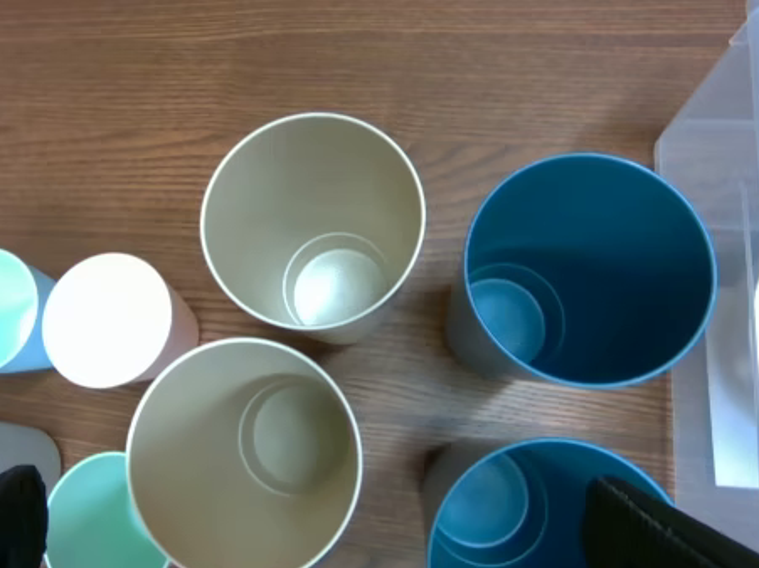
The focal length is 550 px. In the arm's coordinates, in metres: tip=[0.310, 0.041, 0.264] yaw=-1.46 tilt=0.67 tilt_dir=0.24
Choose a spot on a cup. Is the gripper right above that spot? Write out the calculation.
Cup: pixel (313, 197)
Where the gripper would land: (358, 434)
Error right in the image ≈ -0.022 m
Error up in the image ≈ 0.132 m
Image right, in the arm's axes = (cos(yaw), sin(yaw)) = (cos(-1.46), sin(-1.46)) = (0.111, -0.994)
Image up, in the arm's axes = (-sin(yaw), cos(yaw)) = (0.994, 0.111)
Move = error right × image right + error up × image up = -0.022 × (0.111, -0.994) + 0.132 × (0.994, 0.111) = (0.129, 0.037) m
Goal = tip + move = (0.310, 0.041) + (0.129, 0.037) = (0.439, 0.078) m
Length of the move = √(0.129² + 0.037²) = 0.134 m
Lined up (within 0.02 m)? 0.134 ≥ 0.02, so no
